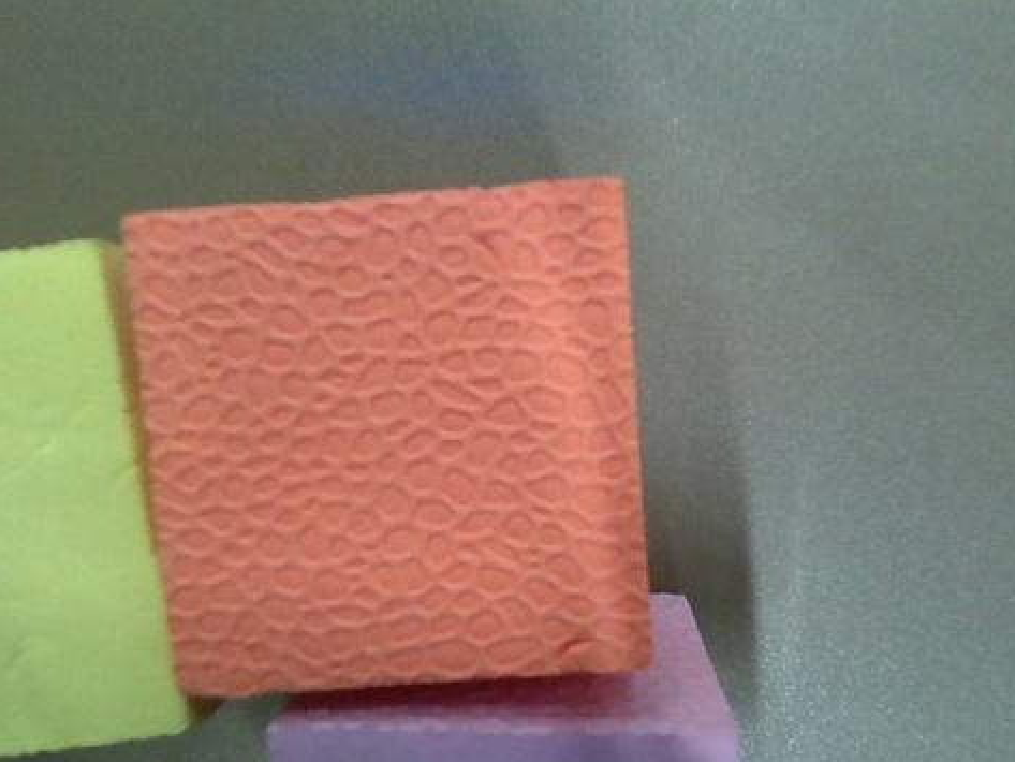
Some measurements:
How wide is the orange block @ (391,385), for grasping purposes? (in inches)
Roughly 2.3 in.
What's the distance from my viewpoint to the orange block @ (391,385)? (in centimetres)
9.9 cm, roughly.
